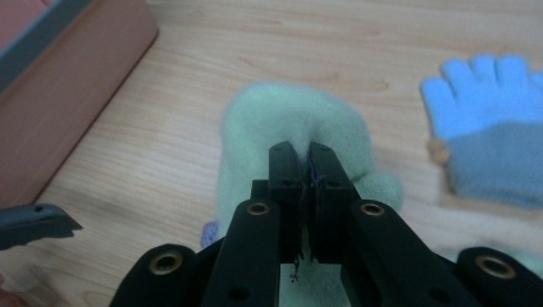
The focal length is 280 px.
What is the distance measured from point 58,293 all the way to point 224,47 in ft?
0.794

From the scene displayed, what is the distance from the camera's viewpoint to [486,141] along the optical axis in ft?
0.608

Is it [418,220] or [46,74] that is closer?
[418,220]

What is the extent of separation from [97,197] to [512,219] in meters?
0.289

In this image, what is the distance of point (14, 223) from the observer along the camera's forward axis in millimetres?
125

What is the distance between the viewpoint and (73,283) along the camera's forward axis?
187 millimetres

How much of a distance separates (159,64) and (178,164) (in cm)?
12.2

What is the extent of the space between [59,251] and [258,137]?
0.553 feet

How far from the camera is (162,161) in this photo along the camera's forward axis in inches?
8.84

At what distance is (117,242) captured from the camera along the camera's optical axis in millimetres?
197

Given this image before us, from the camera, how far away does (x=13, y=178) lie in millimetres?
199

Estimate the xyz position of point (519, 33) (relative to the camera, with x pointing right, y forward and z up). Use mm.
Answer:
(217, 242, 104)

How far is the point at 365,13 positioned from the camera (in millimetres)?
280

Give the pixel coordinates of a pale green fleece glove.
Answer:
(291,122)

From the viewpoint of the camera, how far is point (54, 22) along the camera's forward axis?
0.194 metres

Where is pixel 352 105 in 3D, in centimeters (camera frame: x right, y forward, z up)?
(6.7, 22.7, 3.9)

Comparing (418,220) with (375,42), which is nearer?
(418,220)

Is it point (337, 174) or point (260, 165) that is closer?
point (337, 174)
